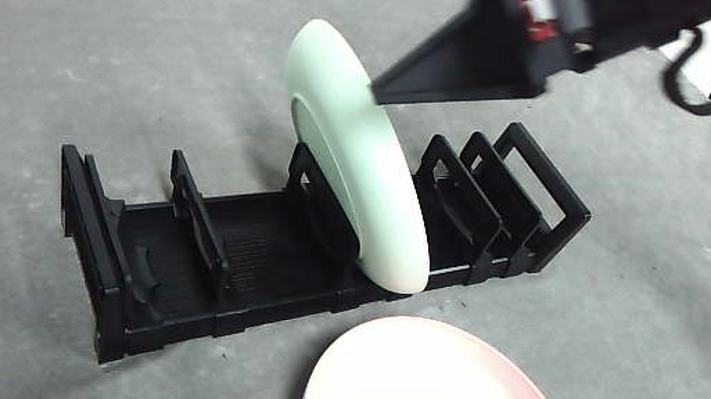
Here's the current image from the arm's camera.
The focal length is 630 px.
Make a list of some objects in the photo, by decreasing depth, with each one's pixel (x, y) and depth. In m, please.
1. black dish rack: [157, 275], 0.452 m
2. light green plate: [352, 139], 0.354 m

